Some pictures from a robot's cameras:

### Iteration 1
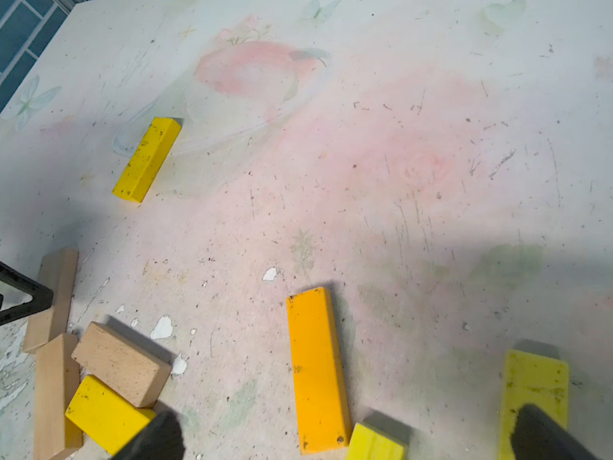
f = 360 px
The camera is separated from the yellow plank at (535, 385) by 19 centimeters.

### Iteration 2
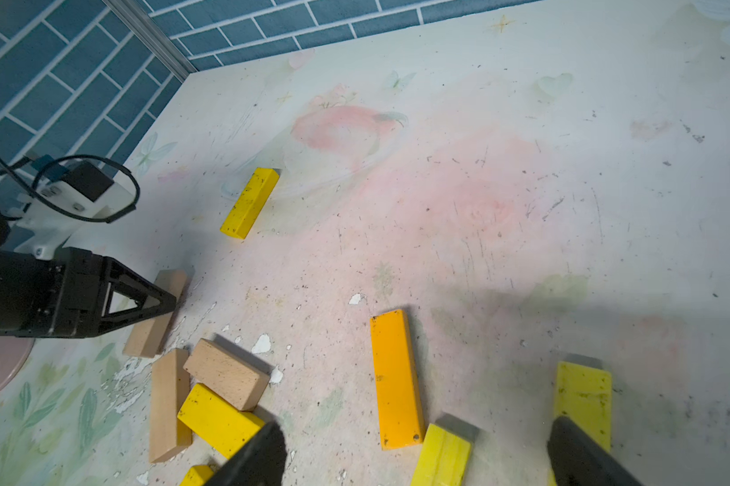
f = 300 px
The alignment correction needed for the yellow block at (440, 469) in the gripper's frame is 2 centimeters right and 11 centimeters down.

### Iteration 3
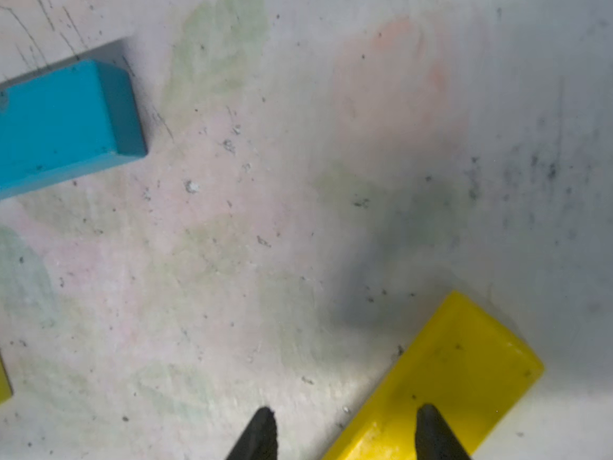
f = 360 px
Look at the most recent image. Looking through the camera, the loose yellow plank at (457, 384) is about 11 centimeters away.
